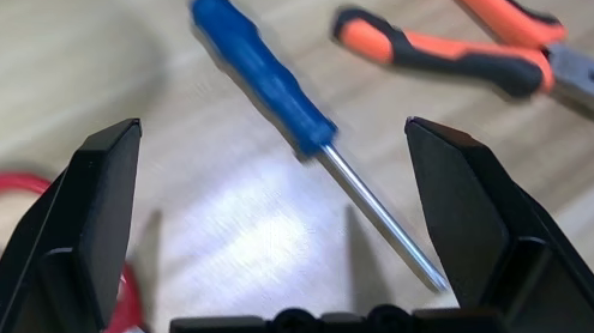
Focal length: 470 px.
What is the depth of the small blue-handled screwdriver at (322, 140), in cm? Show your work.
Real size ≈ 1.6 cm
Endpoints: (305, 155), (336, 129)
Apparent size = √((336 - 305)² + (155 - 129)²) = 40 px
Distance from the camera = focal length × real size / apparent size = 470 × 1.6 / 40 = 18.8 cm
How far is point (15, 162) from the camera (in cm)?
19.0
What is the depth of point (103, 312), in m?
0.09
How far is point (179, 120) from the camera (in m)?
0.20
